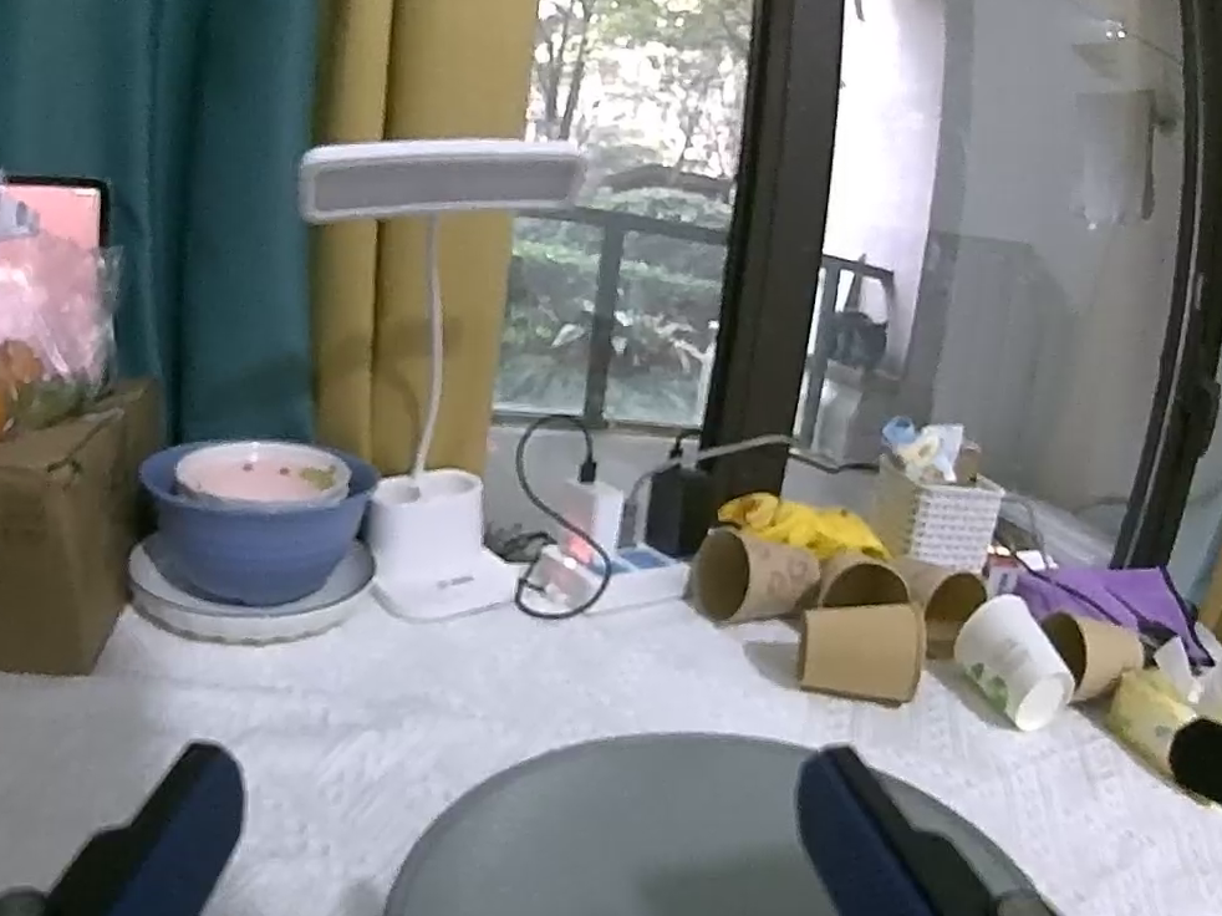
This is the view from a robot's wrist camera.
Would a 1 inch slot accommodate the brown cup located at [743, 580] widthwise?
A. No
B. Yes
A.
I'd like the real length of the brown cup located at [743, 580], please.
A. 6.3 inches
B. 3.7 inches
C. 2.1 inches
B.
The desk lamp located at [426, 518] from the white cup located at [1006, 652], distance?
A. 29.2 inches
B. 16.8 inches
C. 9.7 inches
B.
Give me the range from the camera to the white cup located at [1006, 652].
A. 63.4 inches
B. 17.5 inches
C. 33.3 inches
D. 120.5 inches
B.
